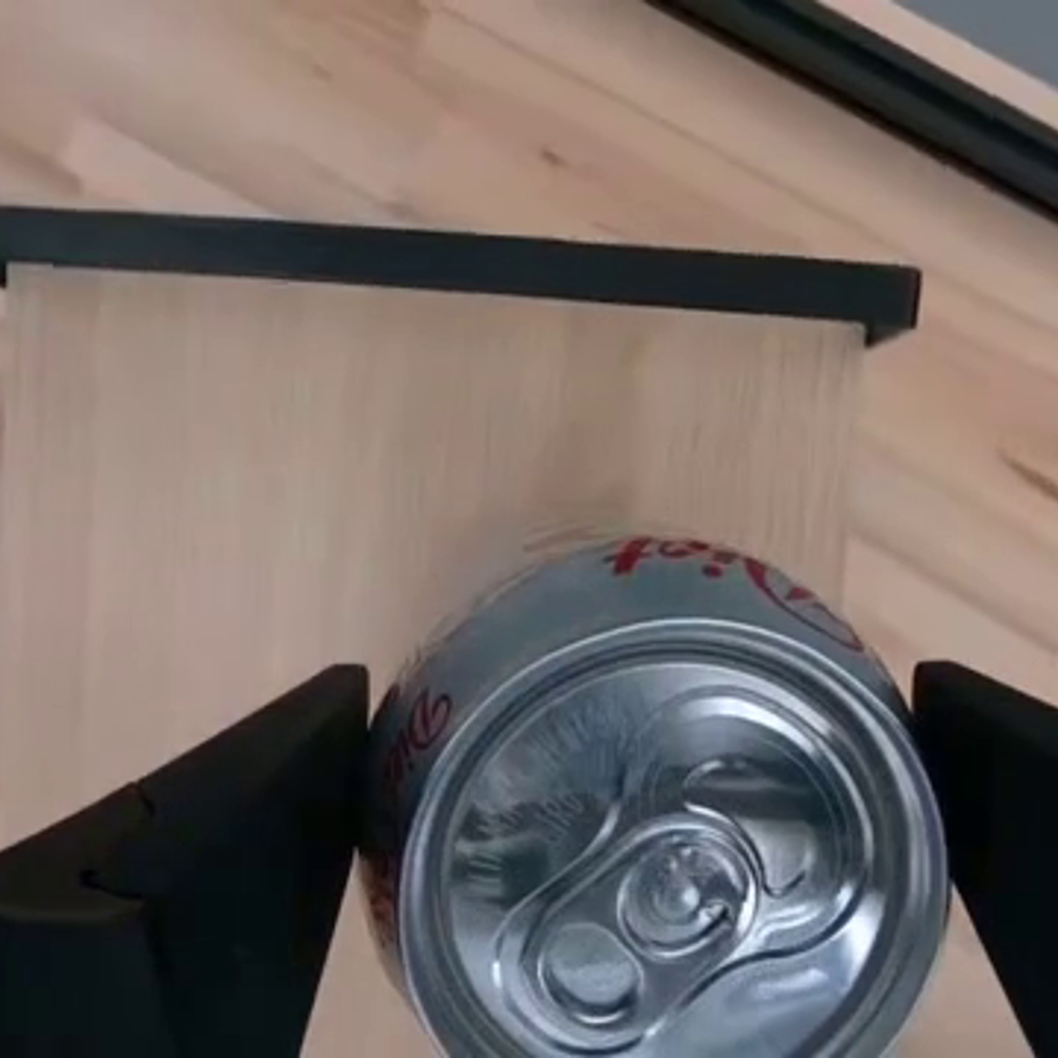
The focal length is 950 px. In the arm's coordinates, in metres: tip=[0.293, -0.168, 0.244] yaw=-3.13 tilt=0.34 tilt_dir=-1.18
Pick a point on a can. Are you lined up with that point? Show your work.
Can: at (659, 871)
Where the gripper would land: (653, 697)
Offset right in the image ≈ 0.001 m
Offset up in the image ≈ -0.012 m
Image right, in the arm's axes = (cos(yaw), sin(yaw)) = (cos(-3.13), sin(-3.13)) = (-1.000, -0.012)
Image up, in the arm's axes = (-sin(yaw), cos(yaw)) = (0.012, -1.000)
Move = offset right * image right + offset up * image up = 0.001 * (-1.000, -0.012) + (-0.012) * (0.012, -1.000) = (-0.001, 0.012) m
Target = tip + move = (0.293, -0.168) + (-0.001, 0.012) = (0.292, -0.156) m
Length of the move = sqrt((-0.001)^2 + 0.012^2) = 0.012 m
Lined up (within 0.02 m)? 0.012 < 0.02, so yes
